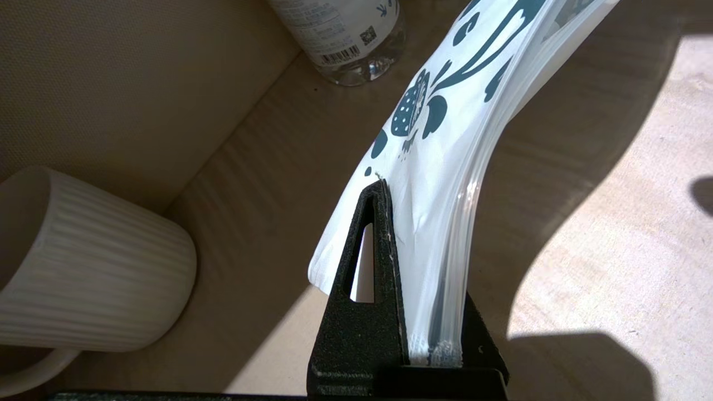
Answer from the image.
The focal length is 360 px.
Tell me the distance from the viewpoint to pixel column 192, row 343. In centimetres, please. 22.2 centimetres.
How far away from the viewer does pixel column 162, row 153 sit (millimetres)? 265 millimetres.
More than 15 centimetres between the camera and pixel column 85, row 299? Yes.
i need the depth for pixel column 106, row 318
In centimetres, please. 19.9 centimetres.
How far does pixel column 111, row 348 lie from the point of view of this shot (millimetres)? 219 millimetres.
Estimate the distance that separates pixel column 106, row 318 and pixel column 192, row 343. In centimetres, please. 4.9 centimetres.
